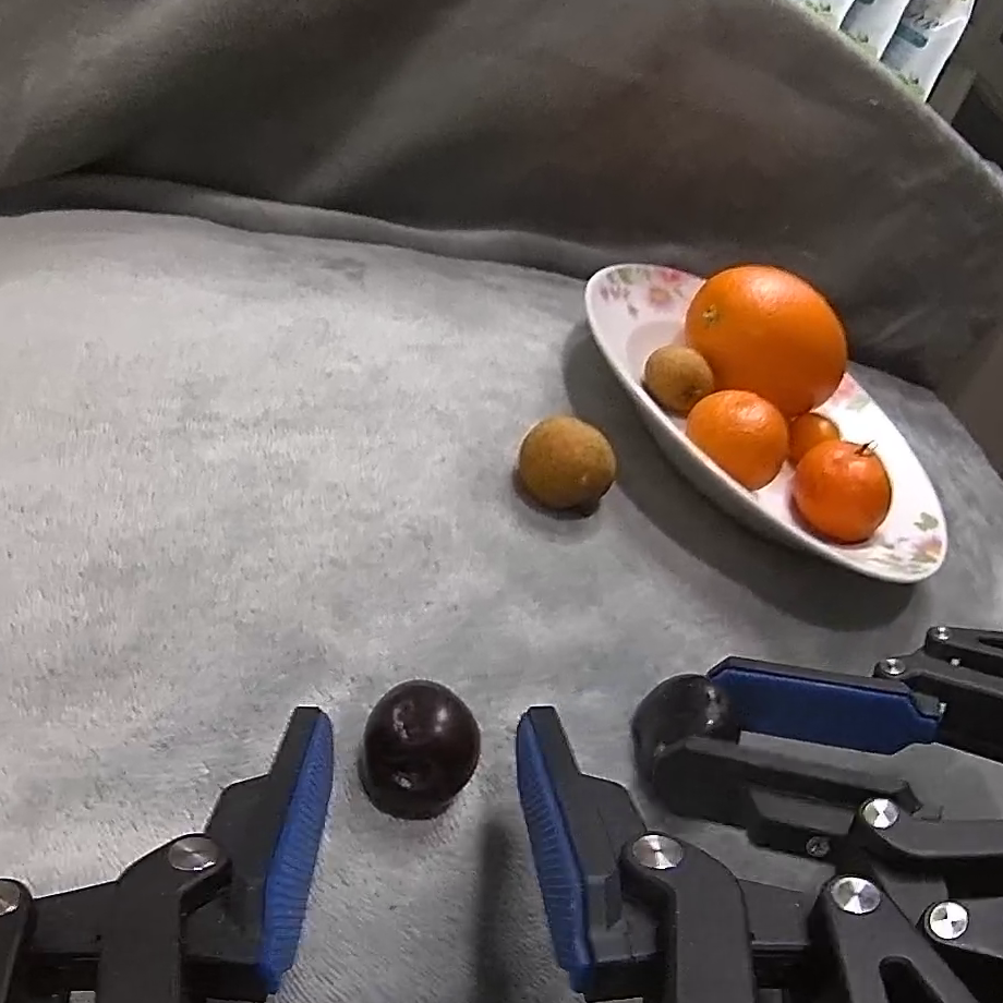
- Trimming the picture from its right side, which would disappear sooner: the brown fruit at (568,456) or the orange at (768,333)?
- The orange
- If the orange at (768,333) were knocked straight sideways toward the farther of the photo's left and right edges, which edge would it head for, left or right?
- Left
